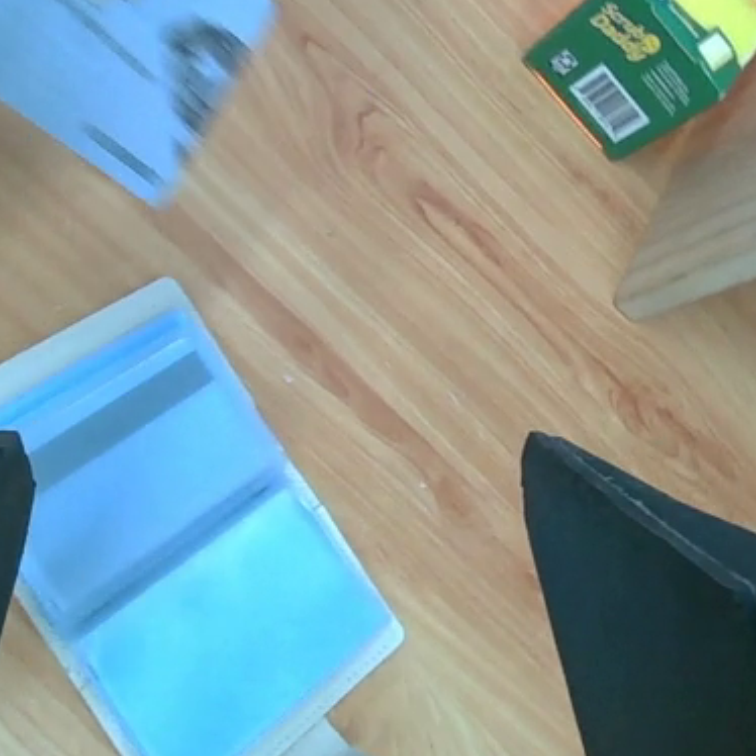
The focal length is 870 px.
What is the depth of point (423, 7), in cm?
41.0
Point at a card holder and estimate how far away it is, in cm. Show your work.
Position in the image: (205, 607)
Endpoints: (72, 679), (326, 513)
Span in pixels = √((326 - 72)² + (679 - 513)²) = 303 px
Physical span ≈ 10.3 cm
Depth = focal length · physical span / span in pixels = 870 · 10.3 / 303 = 29.6 cm
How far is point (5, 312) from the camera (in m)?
0.295
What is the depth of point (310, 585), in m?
0.304
